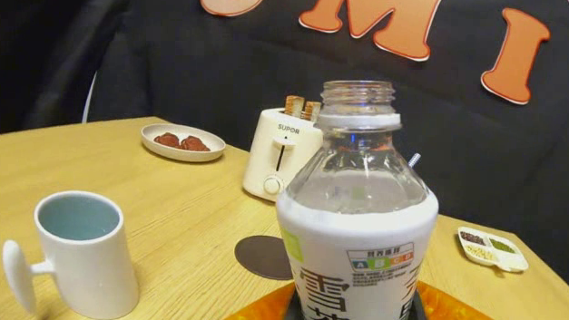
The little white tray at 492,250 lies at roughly 399mm from the camera.
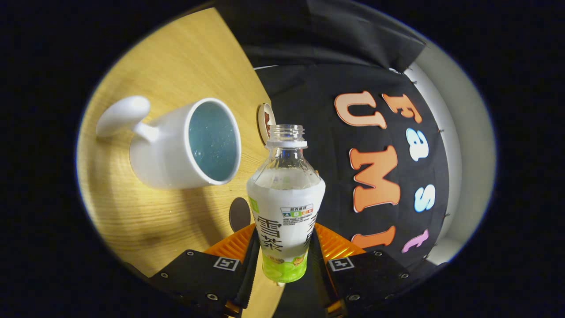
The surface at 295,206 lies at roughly 85mm from the camera.
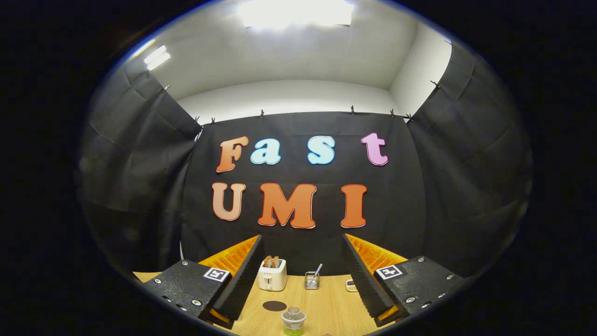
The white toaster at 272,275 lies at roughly 497mm from the camera.
